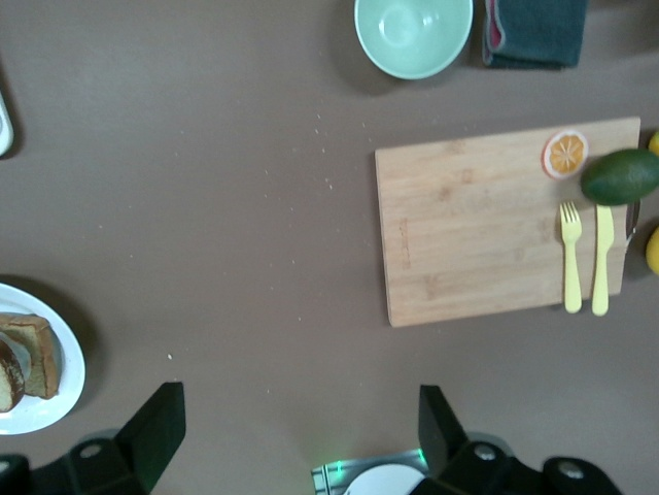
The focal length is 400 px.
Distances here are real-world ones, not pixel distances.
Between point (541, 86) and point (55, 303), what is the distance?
678 millimetres

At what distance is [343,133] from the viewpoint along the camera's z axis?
0.48m

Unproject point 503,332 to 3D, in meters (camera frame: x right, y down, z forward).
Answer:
(0.249, 0.121, 0.578)

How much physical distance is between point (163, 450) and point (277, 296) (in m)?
0.41

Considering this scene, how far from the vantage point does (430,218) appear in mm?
506

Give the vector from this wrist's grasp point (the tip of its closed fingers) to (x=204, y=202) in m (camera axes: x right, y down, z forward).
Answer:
(-0.148, -0.118, 0.332)

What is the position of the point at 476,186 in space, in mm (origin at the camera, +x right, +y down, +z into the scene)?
(180, -79, 498)

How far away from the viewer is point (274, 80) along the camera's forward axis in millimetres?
460

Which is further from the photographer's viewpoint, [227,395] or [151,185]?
[227,395]

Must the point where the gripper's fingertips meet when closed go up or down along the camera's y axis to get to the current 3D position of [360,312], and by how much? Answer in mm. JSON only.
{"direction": "down", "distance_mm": 29}

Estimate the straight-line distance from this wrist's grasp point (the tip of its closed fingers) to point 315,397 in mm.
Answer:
455

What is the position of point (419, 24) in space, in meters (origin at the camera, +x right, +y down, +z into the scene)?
(0.097, -0.249, 0.438)

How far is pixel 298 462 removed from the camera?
2.043ft

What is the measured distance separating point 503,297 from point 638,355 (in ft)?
0.86

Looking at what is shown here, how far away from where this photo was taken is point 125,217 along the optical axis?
49.4 cm

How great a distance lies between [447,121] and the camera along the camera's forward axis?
1.595ft

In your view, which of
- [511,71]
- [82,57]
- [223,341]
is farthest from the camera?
[223,341]

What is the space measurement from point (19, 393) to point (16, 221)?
21.0 centimetres

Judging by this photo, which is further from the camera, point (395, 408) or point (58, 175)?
point (395, 408)

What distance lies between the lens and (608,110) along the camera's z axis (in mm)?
495

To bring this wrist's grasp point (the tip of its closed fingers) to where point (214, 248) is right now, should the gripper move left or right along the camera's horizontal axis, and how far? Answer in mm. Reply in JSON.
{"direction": "left", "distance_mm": 140}

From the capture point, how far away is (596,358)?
603 mm

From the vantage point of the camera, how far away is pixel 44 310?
495 mm

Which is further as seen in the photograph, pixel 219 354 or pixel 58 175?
pixel 219 354

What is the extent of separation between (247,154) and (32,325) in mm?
340

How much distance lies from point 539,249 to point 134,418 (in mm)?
531

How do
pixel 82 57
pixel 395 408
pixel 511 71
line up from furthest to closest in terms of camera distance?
1. pixel 395 408
2. pixel 511 71
3. pixel 82 57
